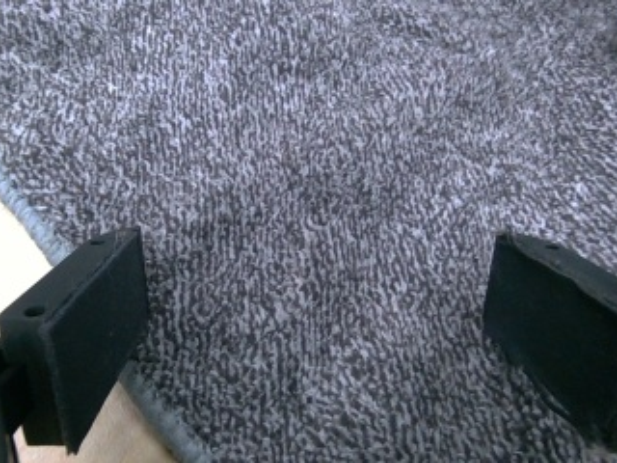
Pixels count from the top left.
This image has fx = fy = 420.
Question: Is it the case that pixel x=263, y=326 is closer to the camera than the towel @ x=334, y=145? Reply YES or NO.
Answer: YES

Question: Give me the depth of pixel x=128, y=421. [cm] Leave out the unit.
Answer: 8.6

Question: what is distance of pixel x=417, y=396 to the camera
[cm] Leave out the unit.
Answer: 8.5

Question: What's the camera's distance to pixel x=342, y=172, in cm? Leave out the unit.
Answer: 10.6

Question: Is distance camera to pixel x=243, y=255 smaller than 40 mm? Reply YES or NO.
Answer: NO

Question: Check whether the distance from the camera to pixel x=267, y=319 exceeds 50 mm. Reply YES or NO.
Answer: YES

